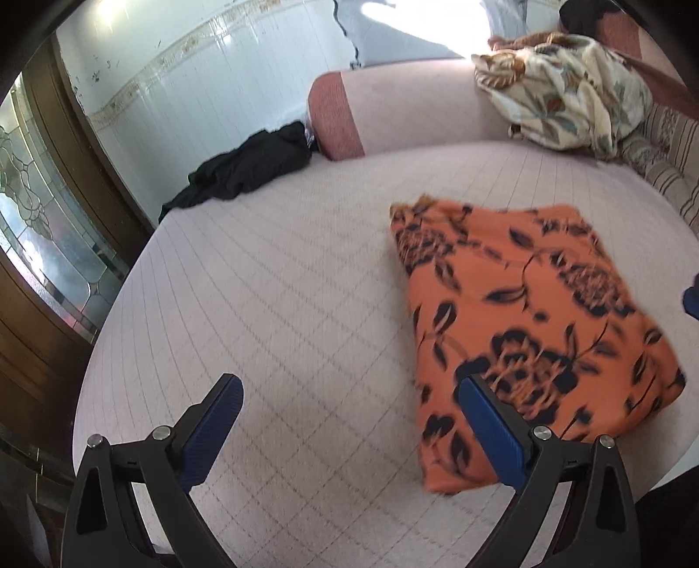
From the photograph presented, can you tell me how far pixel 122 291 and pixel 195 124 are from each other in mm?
633

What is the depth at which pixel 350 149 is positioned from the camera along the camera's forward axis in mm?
532

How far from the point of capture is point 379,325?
0.773 ft

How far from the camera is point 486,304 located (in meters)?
0.161

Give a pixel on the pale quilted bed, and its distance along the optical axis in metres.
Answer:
[284,280], 0.306 metres

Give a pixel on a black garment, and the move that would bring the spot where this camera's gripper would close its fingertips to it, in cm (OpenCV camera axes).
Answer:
[249,166], offset (-20.3, -30.9, 34.6)

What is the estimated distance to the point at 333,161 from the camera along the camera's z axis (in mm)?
541

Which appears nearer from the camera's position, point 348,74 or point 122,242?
point 348,74

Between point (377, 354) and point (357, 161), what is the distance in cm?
43.4

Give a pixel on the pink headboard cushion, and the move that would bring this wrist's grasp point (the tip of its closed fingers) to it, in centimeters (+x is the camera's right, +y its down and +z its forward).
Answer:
(402, 105), offset (11.8, -45.6, 33.1)

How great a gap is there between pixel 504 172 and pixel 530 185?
0.055m

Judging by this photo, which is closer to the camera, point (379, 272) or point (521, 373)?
point (521, 373)

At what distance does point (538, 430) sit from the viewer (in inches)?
2.51

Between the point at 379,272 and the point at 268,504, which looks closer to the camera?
the point at 268,504

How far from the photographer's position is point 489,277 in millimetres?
174

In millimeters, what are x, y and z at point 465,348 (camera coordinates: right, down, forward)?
(70, 28, 148)

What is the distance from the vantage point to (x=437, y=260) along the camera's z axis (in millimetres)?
196

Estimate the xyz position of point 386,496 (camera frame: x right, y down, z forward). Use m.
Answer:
(0.025, 0.131, 0.143)

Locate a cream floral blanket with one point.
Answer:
(564, 88)

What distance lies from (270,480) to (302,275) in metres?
0.217

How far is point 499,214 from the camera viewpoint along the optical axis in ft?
0.731
